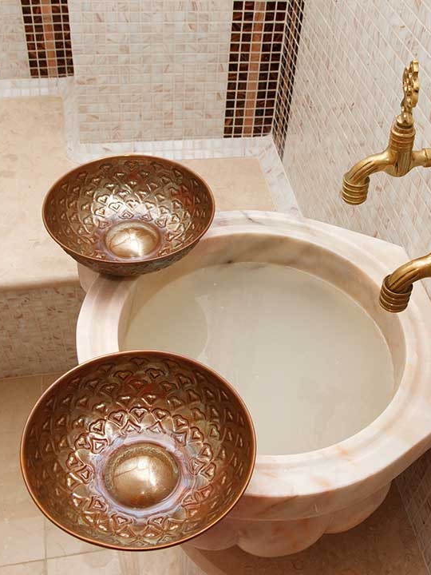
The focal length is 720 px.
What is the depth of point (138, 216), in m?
1.32
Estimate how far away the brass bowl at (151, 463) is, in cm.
101.0
